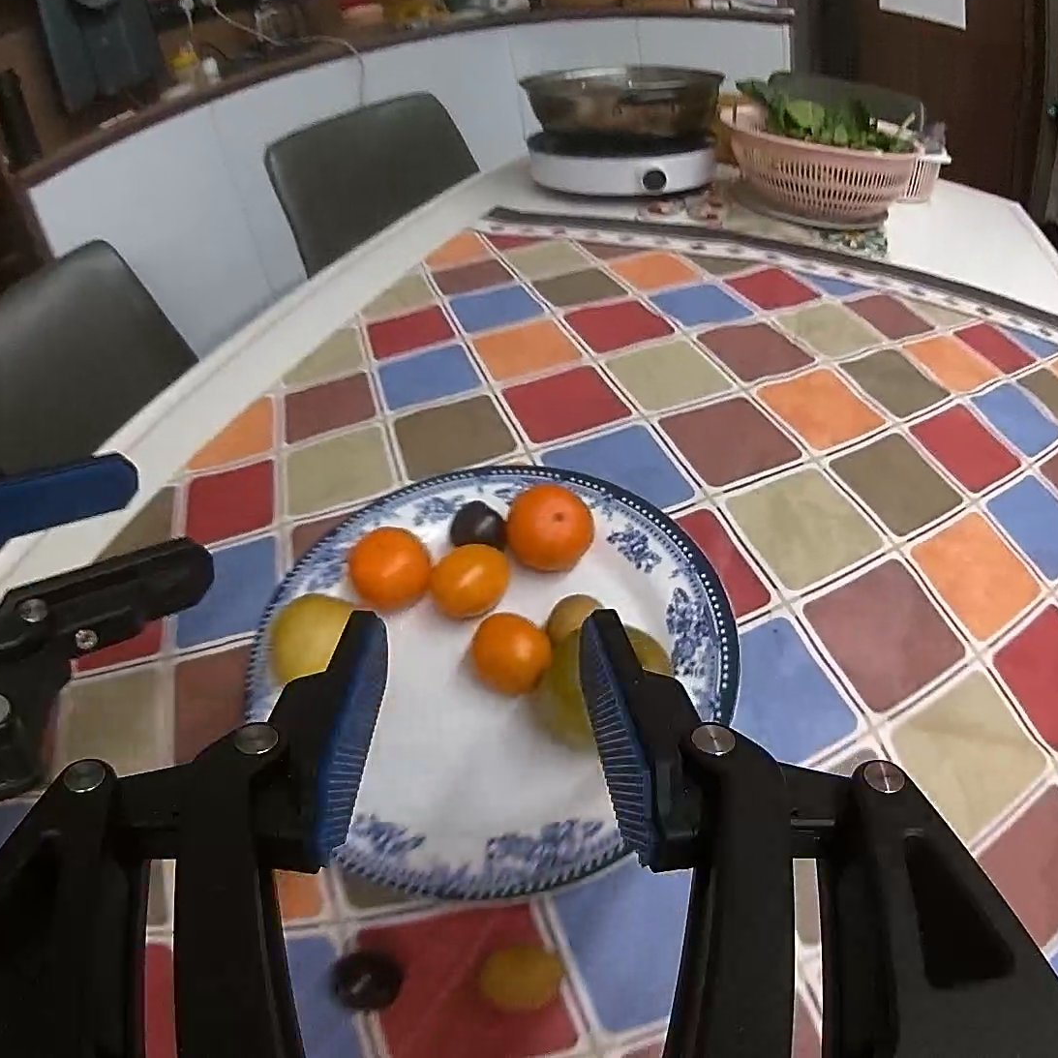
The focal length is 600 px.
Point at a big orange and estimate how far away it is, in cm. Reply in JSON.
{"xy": [551, 527], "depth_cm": 26.7}
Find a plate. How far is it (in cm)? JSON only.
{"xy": [470, 806], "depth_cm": 20.4}
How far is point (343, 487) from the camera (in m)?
0.35
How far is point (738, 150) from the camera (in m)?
0.56
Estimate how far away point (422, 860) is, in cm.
18.3
